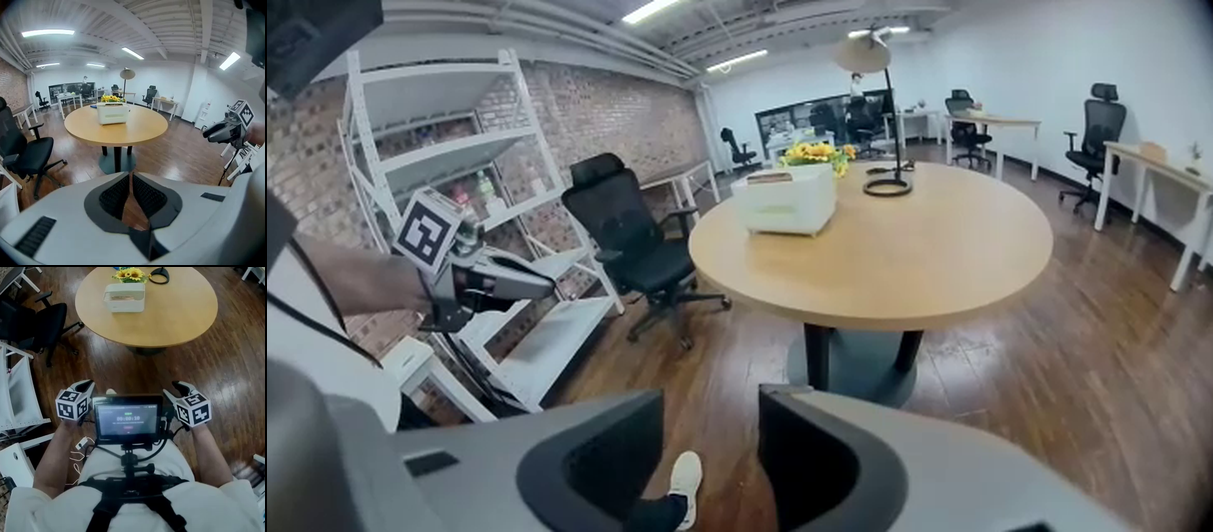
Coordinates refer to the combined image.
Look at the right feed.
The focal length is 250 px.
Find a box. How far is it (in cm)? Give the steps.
Position in the image: (787, 203)
Opposite edges: (782, 167), (789, 233)
Size in pixels = sqrt((789 - 782)^2 + (233 - 167)^2) = 66 px
Physical size: about 13.4 cm
Distance = focal length * physical size / size in pixels = 250 * 13.4 / 66 = 50.8 cm
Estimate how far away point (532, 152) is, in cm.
161.3
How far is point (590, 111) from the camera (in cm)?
233.3
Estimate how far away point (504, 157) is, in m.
1.388
